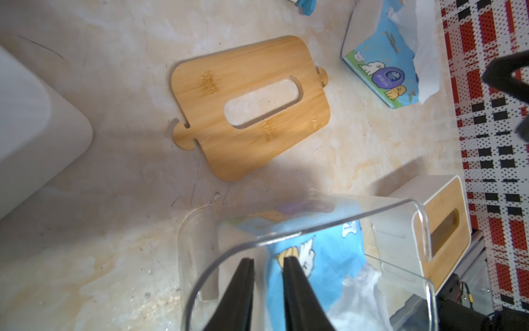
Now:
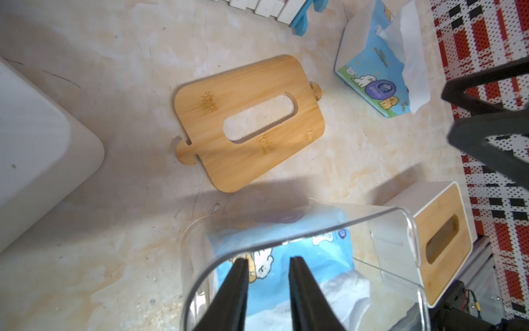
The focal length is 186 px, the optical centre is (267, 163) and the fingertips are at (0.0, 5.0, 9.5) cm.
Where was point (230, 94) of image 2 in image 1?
[232, 75]
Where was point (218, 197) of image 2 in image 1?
[218, 186]
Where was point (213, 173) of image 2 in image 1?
[213, 160]
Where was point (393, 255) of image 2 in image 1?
[394, 247]
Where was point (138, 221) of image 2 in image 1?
[131, 209]
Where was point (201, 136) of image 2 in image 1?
[201, 119]
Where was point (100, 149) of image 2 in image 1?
[88, 130]
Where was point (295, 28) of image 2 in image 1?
[302, 7]
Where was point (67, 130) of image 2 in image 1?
[47, 105]
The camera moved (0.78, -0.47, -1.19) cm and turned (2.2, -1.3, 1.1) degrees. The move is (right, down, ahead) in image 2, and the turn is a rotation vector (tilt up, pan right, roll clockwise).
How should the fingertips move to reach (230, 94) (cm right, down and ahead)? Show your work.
Same point in image 1: (232, 75)
Lens distortion: small
Corrected for the turn = (232, 75) rotated by (-2.2, 1.3, -1.1) degrees = (235, 85)
Disparity in y = 85 - 94 = -9 px, too small to triangulate
Estimated depth ~ 20.1 cm
Right of the camera ~ -4.0 cm
Down from the camera ~ -7.0 cm
Offset = (right, down, depth) - fingertips = (-4.0, -7.0, 20.1) - (0.0, 5.0, 9.5) = (-4.0, -12.0, 10.6) cm
If I closed now, would that point be between the fingertips? no
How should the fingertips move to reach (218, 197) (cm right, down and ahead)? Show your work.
Same point in image 1: (218, 186)
Lens distortion: small
Corrected for the turn = (218, 186) rotated by (-2.2, 1.3, -1.1) degrees = (223, 194)
Disparity in x = 223 - 218 = 5 px, too small to triangulate
Estimated depth ~ 19.0 cm
Right of the camera ~ -5.0 cm
Down from the camera ~ 3.3 cm
Offset = (right, down, depth) - fingertips = (-5.0, 3.3, 19.0) - (0.0, 5.0, 9.5) = (-5.0, -1.7, 9.5) cm
If I closed now, would that point be between the fingertips? no
